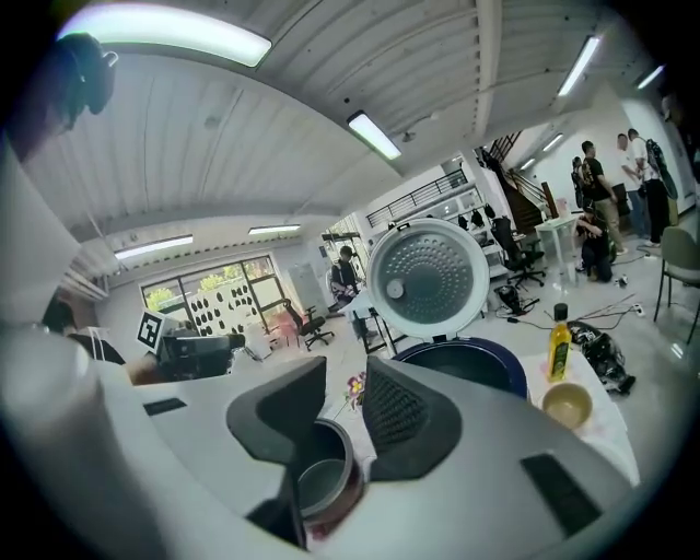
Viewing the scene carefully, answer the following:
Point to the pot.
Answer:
[315,474]

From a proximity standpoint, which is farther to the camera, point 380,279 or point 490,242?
point 490,242

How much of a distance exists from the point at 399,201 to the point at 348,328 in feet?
11.341

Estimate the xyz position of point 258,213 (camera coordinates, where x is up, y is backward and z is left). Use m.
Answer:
(1.182, -2.681, 1.662)

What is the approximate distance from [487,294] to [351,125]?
1.875 m

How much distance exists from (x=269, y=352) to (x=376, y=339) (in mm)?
2943

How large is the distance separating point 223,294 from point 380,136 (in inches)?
184.14

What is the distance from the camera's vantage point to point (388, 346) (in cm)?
209.0

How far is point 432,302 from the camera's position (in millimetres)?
349

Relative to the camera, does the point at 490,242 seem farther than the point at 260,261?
No

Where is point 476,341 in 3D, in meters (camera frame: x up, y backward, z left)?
(-0.122, -0.259, -0.244)

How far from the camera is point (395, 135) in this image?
191.8 centimetres

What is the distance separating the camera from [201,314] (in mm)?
3187

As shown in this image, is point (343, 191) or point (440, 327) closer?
point (440, 327)

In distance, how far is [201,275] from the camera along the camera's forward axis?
331.8 cm

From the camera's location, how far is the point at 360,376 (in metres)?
0.434

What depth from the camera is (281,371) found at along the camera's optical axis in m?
0.074

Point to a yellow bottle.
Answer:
[560,335]

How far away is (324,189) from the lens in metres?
3.089
